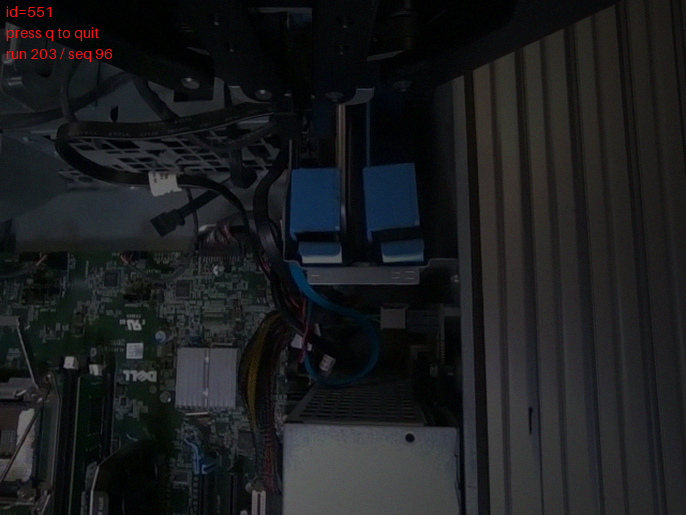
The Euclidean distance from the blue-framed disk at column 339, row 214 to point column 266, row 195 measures 0.056m.
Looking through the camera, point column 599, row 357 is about 0.297m away.
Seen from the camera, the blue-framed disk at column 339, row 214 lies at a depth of 0.169m.
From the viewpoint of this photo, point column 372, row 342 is 0.225m away.
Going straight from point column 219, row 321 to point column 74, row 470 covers 0.132m.
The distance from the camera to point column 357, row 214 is 0.179m.
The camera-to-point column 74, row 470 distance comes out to 0.277m.
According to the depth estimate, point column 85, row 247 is 0.337m from the camera.
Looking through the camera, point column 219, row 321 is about 0.307m away.
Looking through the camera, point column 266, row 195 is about 0.210m away.
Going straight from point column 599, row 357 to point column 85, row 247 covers 0.398m.
